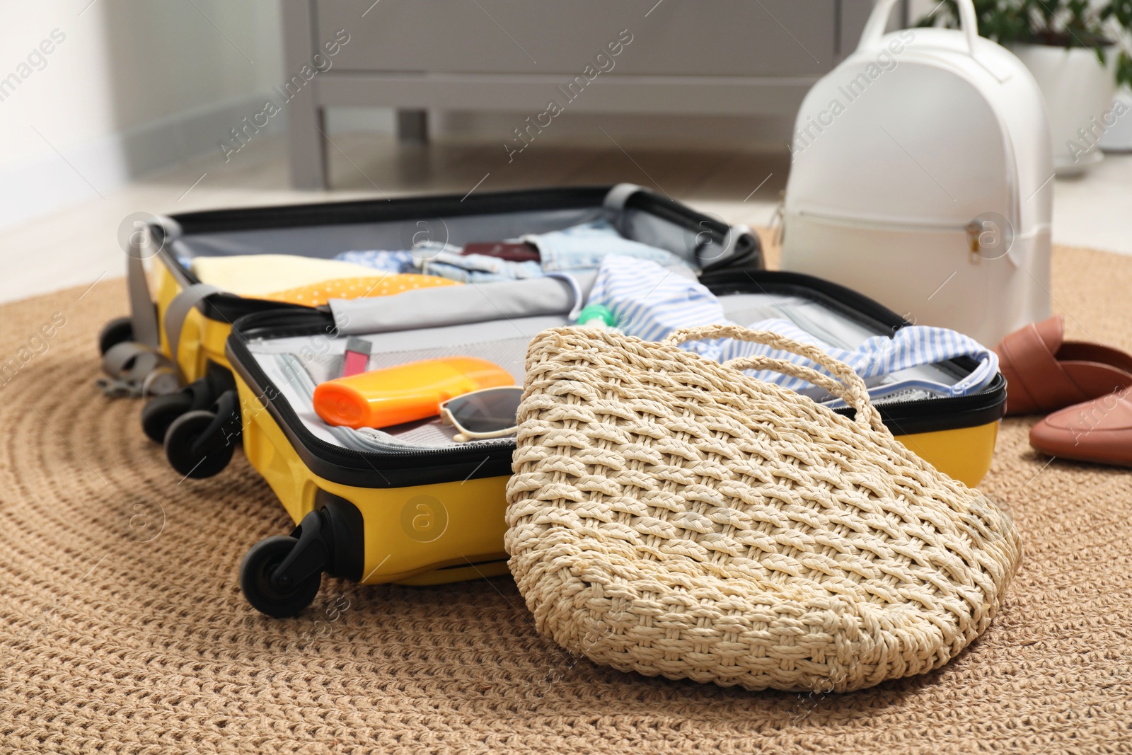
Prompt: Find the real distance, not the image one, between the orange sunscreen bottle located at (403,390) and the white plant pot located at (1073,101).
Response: ~1532 millimeters

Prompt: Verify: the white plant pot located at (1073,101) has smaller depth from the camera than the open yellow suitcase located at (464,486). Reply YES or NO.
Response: NO

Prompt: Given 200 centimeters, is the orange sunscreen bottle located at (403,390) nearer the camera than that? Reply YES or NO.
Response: YES

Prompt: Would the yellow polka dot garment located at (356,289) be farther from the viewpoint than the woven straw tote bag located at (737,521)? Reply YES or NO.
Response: YES

